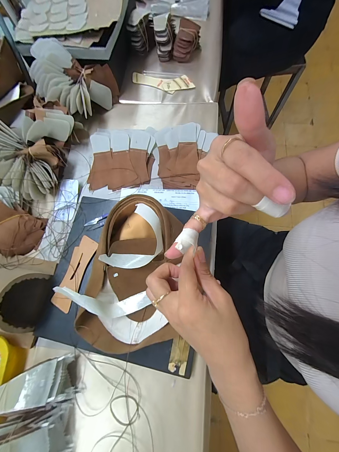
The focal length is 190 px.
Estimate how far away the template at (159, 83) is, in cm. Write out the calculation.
Edge pixels: (132, 81), (194, 85)
Actual size ~ 18.9 cm
Size in pixels = sqrt((194 - 132)**2 + (85 - 81)**2) = 62 px
Distance from the camera = focal length * actual size / size in pixels = 190 * 18.9 / 62 = 57.9 cm
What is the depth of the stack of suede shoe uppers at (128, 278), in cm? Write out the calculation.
Edge pixels: (158, 201), (111, 354)
Actual size ~ 30.3 cm
Size in pixels = sqrt((158 - 111)**2 + (354 - 201)**2) = 160 px
Distance from the camera = focal length * actual size / size in pixels = 190 * 30.3 / 160 = 36.0 cm
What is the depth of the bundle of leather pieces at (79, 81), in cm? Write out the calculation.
Edge pixels: (30, 50), (119, 95)
Actual size ~ 25.6 cm
Size in pixels = sqrt((119 - 30)**2 + (95 - 50)**2) = 100 px
Distance from the camera = focal length * actual size / size in pixels = 190 * 25.6 / 100 = 48.6 cm
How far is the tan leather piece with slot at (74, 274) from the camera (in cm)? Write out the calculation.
Edge pixels: (90, 238), (58, 308)
Actual size ~ 15.8 cm
Size in pixels = sqrt((90 - 58)**2 + (308 - 238)**2) = 77 px
Distance from the camera = focal length * actual size / size in pixels = 190 * 15.8 / 77 = 39.0 cm
